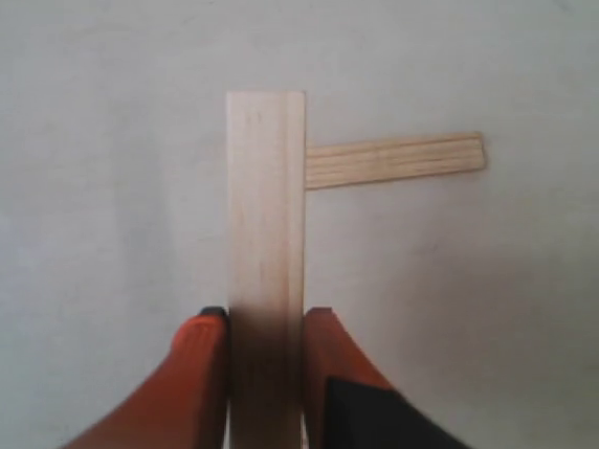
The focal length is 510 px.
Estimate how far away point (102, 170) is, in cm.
20.9
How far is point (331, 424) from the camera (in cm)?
7.5
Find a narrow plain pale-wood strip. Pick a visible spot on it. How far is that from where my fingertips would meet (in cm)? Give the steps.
Where the fingertips would meet: pixel (269, 345), depth ~ 12.0 cm
Narrow plain pale-wood strip: pixel (265, 121), depth ~ 10.5 cm
Forward = object depth - fingertip depth = 10.5 - 12.0 = -1.5 cm
Right of the fingertips ~ -0.1 cm
Down from the fingertips ~ -4.9 cm
Total distance = sqrt(forward**2 + right**2 + down**2) = sqrt((-1.5)**2 + (-0.1)**2 + (-4.9)**2) = 5.1 cm
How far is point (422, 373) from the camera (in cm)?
21.6
